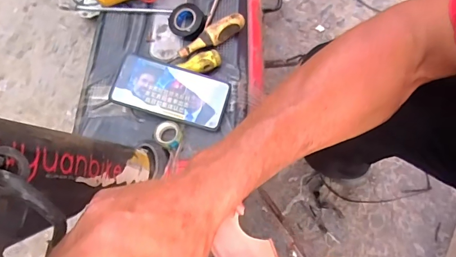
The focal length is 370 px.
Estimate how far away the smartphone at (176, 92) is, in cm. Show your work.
Opposite edges: (117, 76), (225, 108)
Actual size across the view ≈ 16.5 cm
Apparent size = √((225 - 117)² + (108 - 76)²) = 113 px
Depth = focal length × actual size / apparent size = 370 × 16.5 / 113 = 54.0 cm
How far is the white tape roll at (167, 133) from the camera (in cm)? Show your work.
Opposite edges: (153, 134), (181, 134)
Actual size across the view ≈ 3.9 cm
Apparent size = 181 - 153 = 28 px
Depth = focal length × actual size / apparent size = 370 × 3.9 / 28 = 51.5 cm
